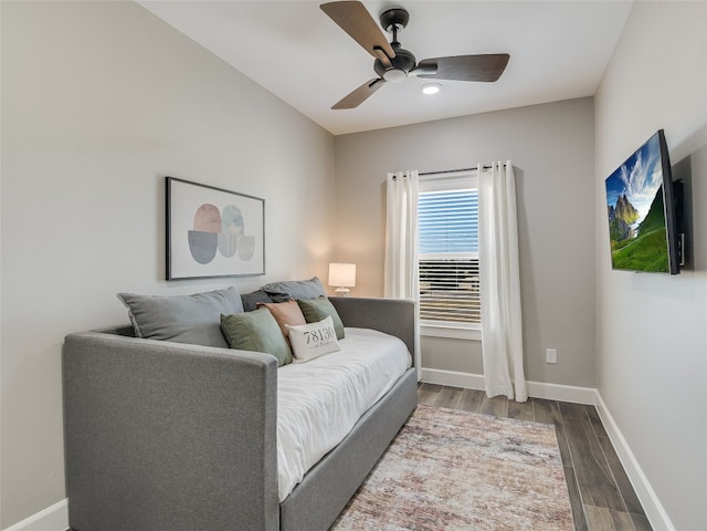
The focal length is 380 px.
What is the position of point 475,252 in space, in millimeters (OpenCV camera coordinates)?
(1177, -122, 3619)

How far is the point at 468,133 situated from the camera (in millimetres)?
3602

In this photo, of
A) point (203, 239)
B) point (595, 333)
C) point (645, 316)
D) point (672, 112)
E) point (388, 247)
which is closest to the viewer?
point (672, 112)

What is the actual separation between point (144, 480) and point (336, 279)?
2.49 meters

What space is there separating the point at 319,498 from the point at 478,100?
126 inches

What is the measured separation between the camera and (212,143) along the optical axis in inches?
101

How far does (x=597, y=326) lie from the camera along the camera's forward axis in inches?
124

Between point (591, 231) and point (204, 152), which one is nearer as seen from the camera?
point (204, 152)

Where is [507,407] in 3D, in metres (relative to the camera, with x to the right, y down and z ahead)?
(1.29, 1.19, 3.15)

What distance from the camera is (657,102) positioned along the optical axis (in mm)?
1709

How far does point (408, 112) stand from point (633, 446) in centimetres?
303

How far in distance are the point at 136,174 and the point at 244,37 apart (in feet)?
3.62

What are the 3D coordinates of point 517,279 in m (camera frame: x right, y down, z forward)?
(1.45, 0.12, 3.32)

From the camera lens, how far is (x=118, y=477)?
1533mm

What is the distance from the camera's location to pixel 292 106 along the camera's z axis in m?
3.42

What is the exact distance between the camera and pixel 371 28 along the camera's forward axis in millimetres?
1762

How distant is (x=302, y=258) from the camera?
3.62 m

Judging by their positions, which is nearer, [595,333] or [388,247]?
[595,333]

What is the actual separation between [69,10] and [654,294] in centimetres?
305

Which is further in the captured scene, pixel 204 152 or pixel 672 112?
pixel 204 152

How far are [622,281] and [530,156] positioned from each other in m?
1.51

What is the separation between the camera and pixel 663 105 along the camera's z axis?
64.7 inches

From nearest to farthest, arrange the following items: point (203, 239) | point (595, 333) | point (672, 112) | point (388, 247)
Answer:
1. point (672, 112)
2. point (203, 239)
3. point (595, 333)
4. point (388, 247)
